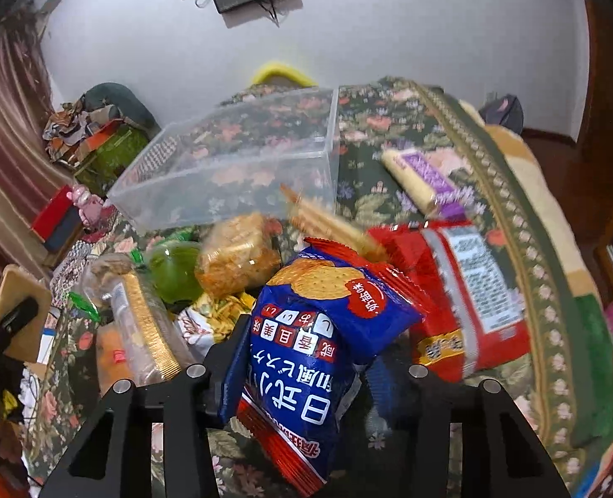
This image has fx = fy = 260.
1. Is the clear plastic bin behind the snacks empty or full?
Empty
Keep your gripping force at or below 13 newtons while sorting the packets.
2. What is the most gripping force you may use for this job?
13 newtons
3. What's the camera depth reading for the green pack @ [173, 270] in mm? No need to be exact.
I'd estimate 179 mm.
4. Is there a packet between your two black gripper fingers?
Yes, there is a packet between them.
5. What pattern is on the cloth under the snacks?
Flowers on a dark background
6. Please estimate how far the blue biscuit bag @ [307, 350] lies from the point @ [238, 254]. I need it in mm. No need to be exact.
Around 93 mm.
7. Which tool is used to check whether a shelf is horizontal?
A spirit level
